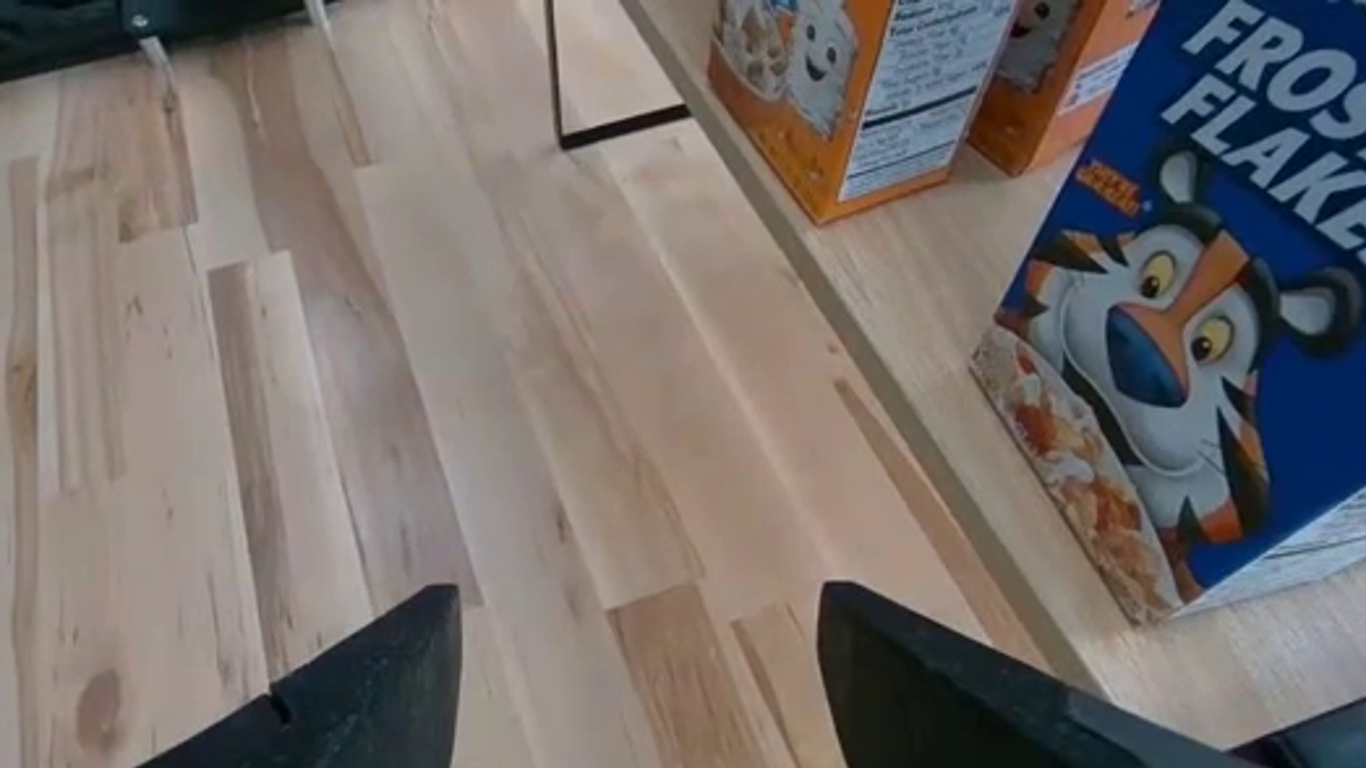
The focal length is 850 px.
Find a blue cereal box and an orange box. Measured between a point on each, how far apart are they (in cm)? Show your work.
Blue cereal box: pixel (1184, 356), depth ≈ 14.2 cm
Orange box: pixel (847, 77), depth ≈ 19.9 cm
Gap in the image plane ≈ 8.3 cm
Depth gap = 19.9 − 14.2 = 5.7 cm
Distance = √(gap in the image plane² + depth gap²) = √(8.3² + 5.7²) = 10.1 cm
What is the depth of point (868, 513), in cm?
35.2
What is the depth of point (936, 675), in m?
0.078
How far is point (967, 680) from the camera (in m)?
0.076
